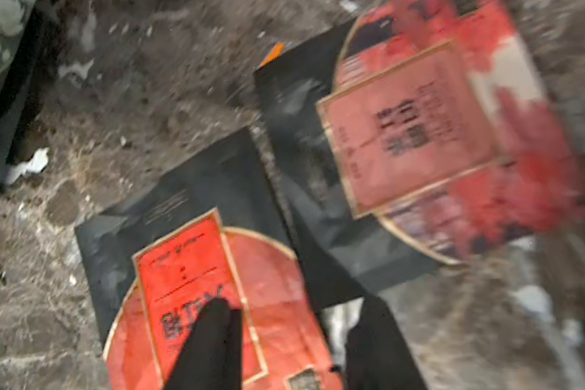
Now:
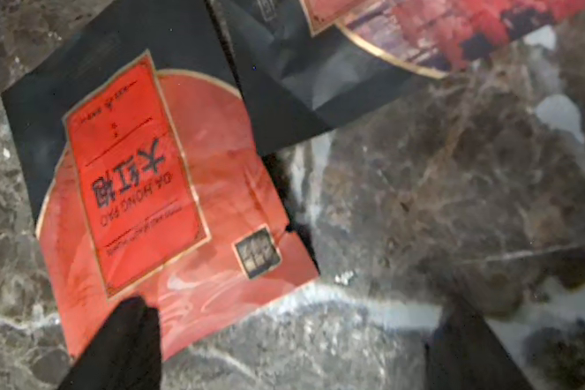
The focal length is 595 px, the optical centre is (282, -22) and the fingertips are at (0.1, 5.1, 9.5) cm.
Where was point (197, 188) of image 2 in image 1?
[256, 330]
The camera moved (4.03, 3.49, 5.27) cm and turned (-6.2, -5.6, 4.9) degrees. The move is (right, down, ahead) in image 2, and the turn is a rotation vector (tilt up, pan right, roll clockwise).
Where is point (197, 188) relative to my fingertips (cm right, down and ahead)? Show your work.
Same point in image 1: (256, 330)
Lens distortion: small
With the camera's turn undone = (256, 330) rotated by (6.2, 5.6, -4.9) degrees = (340, 247)
Parallax in x = 340 - 197 = 143 px
Pixels from centre = 340 - 282 = 58 px
Depth = (focal length · move right - pixels from centre · move ahead) / parallax = (595 · 4.03 - 58 · 5.27) / 143 = (2397.85 - 305.66) / 143 = 2092.19 / 143 = 14.6 cm
Right of the camera ≈ -2.1 cm
Down from the camera ≈ 4.8 cm
Offset = (right, down, depth) - fingertips = (-2.1, 4.8, 14.6) - (0.1, 5.1, 9.5) = (-2.2, -0.3, 5.1) cm
Would the fingertips close on that exact spot? no
